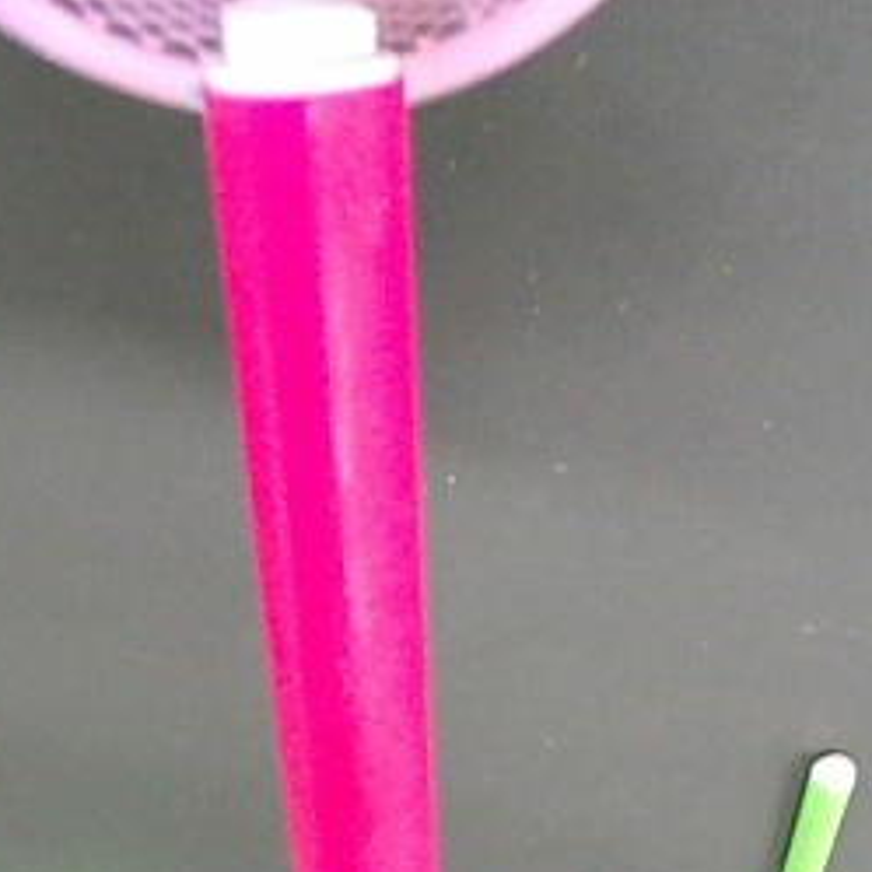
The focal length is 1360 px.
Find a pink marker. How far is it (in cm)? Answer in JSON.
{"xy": [302, 89], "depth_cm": 9.0}
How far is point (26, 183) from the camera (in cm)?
26.0
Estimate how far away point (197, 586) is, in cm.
36.4
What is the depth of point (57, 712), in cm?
40.3
